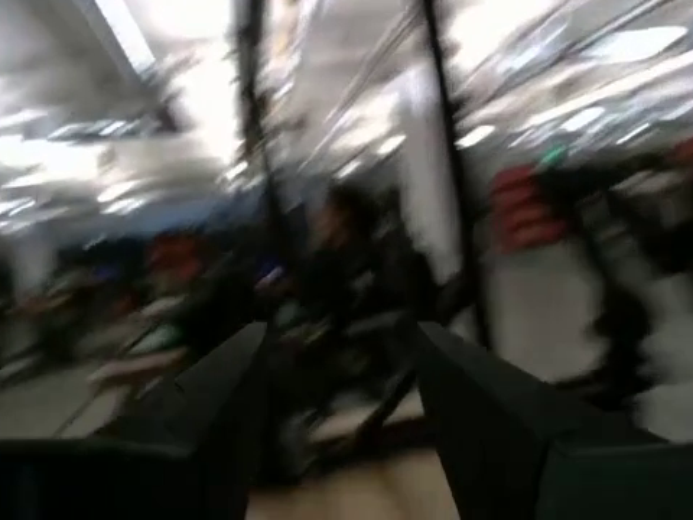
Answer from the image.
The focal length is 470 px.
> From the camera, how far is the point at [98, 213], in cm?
about 464.1 cm
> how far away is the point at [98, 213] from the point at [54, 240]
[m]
about 0.560 m
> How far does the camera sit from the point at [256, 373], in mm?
about 82 mm
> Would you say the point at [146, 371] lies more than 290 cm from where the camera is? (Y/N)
N
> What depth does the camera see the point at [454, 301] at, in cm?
about 74.8 cm
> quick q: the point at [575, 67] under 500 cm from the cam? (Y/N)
Y
